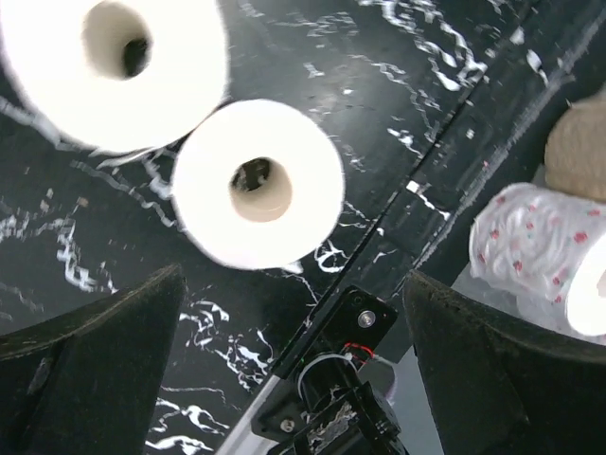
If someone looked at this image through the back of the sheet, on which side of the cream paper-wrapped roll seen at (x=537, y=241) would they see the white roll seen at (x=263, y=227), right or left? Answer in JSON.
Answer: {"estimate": "right"}
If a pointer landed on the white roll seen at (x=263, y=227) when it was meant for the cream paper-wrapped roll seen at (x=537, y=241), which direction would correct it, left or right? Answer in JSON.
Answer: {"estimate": "right"}
